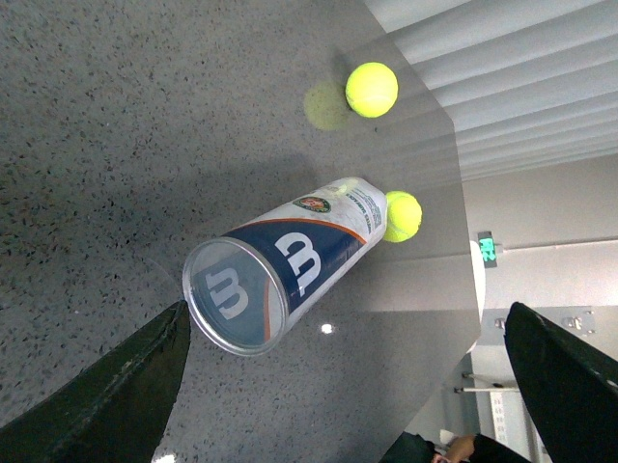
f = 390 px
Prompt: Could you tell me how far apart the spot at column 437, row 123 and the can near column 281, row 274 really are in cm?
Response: 95.0 cm

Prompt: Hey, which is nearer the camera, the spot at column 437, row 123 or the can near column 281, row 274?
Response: the can near column 281, row 274

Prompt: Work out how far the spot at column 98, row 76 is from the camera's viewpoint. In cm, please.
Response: 21.2 cm

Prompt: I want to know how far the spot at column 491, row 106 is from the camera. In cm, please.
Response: 108.9 cm

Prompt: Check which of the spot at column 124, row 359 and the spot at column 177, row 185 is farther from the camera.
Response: the spot at column 177, row 185

